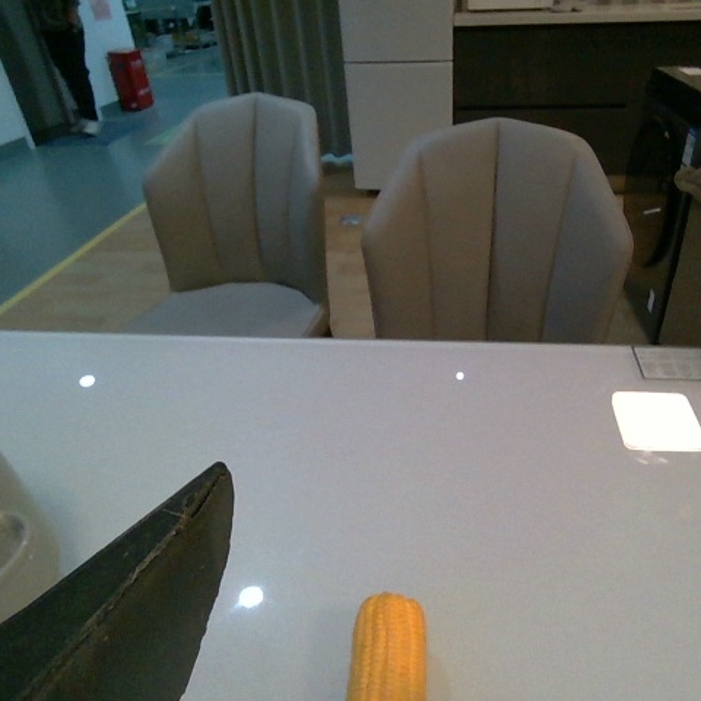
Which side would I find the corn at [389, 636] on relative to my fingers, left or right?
left
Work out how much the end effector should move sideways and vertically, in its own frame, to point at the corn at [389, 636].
left by 1.2 in and down by 10.3 in
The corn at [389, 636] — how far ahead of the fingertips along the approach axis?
5.9 in
